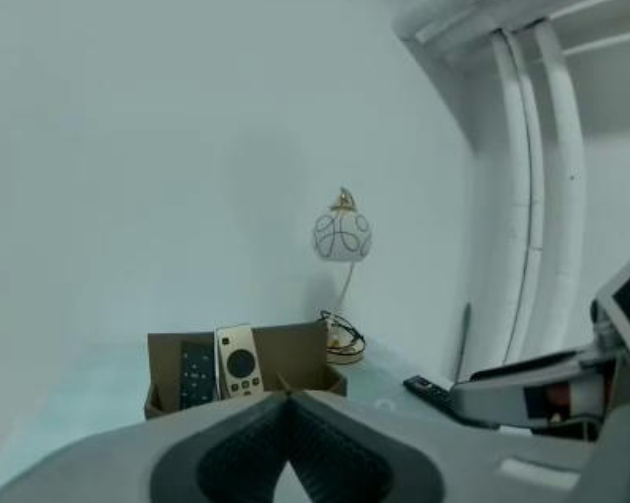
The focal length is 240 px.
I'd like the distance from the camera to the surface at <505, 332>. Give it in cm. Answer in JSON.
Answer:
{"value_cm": 77.1}
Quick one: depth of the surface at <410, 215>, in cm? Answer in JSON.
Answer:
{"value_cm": 90.4}
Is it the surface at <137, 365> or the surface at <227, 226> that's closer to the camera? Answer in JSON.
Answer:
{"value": "surface at <137, 365>"}
